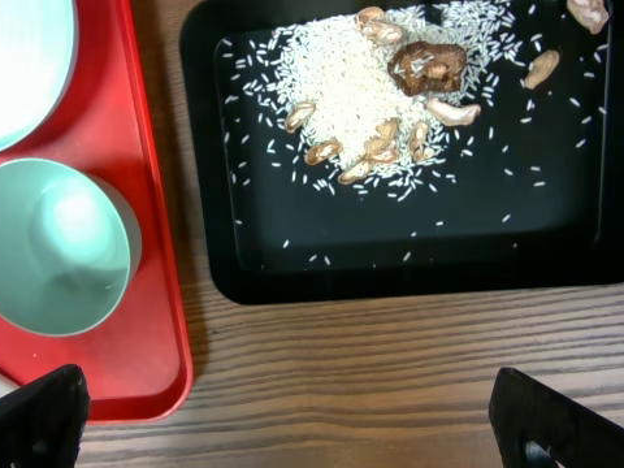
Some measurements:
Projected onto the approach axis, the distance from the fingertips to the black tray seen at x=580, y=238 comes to 0.182 meters.
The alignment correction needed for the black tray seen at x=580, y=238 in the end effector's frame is 0.194 meters right and 0.048 meters down.
